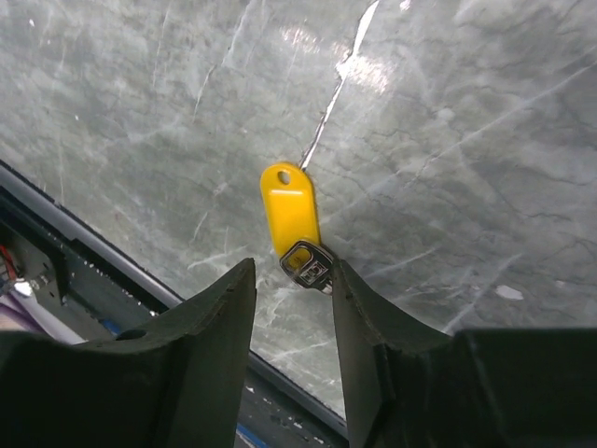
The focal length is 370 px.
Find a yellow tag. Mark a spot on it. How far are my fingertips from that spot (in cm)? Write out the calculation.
Where the fingertips would meet: at (292, 267), depth ≈ 14.9 cm
Yellow tag: at (286, 189), depth ≈ 14.2 cm
Forward = object depth - fingertip depth = 14.2 - 14.9 = -0.7 cm
Right of the fingertips ≈ -0.2 cm
Down from the fingertips ≈ -3.1 cm
Total distance = √(forward² + right² + down²) = √((-0.7)² + (-0.2)² + (-3.1)²) = 3.2 cm
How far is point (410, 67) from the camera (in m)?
0.104
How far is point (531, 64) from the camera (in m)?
0.091
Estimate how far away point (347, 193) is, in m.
0.135
